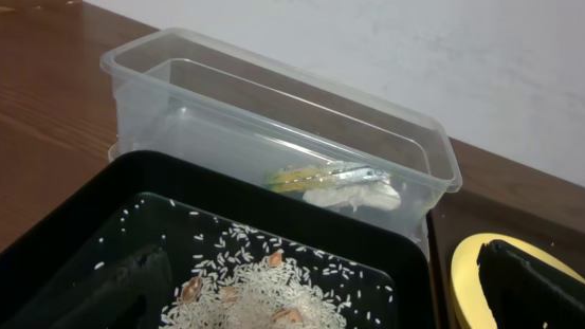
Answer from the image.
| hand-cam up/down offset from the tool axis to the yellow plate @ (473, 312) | Down by 7.7 in. |
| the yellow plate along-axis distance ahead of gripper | 5.2 in. |
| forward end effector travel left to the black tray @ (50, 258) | 3.5 in. |
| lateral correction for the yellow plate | Right. |
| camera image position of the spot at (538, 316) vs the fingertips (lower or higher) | Lower. |
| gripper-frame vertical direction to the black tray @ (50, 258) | Down. |
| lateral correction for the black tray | Left. |
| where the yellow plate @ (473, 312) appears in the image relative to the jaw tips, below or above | Below. |
